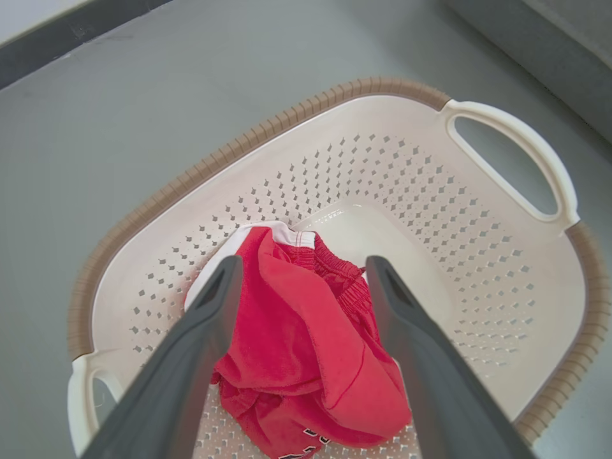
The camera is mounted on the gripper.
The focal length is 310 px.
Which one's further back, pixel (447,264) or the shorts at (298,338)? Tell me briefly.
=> Of pixel (447,264) and the shorts at (298,338), the more distant from the viewpoint is pixel (447,264).
